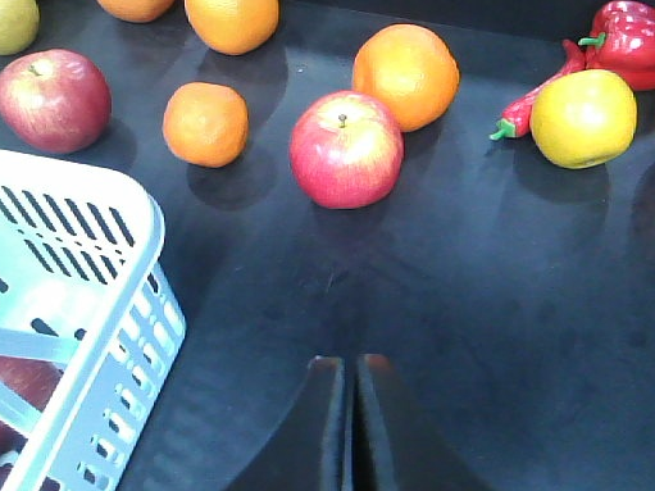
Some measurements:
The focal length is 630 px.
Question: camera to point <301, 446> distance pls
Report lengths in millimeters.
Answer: Estimated at 85 millimeters.

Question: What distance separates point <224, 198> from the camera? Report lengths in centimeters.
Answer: Its depth is about 57.7 centimeters.

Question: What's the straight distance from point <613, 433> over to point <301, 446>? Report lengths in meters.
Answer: ~0.407 meters

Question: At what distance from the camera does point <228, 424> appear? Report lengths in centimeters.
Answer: Somewhere near 46.4 centimeters.

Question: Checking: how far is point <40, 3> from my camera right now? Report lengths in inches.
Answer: Estimated at 30.3 inches.

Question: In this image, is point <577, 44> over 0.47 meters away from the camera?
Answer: Yes

